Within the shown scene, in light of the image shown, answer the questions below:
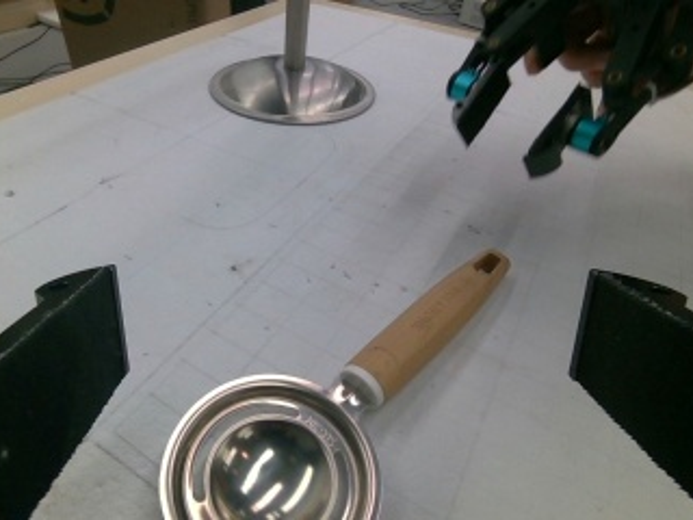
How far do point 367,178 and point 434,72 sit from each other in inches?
9.04

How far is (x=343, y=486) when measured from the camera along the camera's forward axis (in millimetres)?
167

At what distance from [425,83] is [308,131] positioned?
0.532ft

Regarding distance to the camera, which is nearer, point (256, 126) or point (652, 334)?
point (652, 334)

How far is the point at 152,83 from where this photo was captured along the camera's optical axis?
0.400 m

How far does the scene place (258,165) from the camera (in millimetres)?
320

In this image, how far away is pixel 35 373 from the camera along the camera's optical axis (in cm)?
6.1

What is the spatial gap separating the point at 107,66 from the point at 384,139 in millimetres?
272

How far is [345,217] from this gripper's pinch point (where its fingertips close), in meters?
0.176

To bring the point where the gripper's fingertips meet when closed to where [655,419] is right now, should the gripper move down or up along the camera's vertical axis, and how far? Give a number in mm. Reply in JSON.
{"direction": "down", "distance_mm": 18}

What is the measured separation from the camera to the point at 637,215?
0.330 m

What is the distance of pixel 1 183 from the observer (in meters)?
0.271

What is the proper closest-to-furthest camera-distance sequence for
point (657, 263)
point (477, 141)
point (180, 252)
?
1. point (180, 252)
2. point (657, 263)
3. point (477, 141)

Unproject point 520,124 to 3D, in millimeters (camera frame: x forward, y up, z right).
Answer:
(418, 116, 148)

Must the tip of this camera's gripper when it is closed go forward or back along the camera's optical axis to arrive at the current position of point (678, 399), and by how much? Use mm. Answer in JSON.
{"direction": "back", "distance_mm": 39}

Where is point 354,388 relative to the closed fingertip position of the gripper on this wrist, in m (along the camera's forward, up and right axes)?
(0.071, -0.043, 0.004)

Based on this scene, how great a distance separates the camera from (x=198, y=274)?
23.5 cm

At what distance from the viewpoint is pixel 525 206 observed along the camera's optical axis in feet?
1.053

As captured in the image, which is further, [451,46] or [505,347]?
[451,46]

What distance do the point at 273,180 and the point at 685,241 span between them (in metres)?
0.262

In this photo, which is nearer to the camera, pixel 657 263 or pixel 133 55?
pixel 657 263

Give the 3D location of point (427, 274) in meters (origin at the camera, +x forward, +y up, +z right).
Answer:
(0.258, -0.008, 0.043)

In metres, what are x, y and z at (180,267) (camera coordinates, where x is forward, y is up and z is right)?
(0.237, -0.004, -0.086)

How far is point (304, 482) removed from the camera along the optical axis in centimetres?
16.4

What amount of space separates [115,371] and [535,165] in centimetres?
19.6

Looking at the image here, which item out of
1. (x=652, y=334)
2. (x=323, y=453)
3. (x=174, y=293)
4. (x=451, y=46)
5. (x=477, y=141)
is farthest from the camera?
(x=451, y=46)

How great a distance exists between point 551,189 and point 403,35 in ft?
1.078
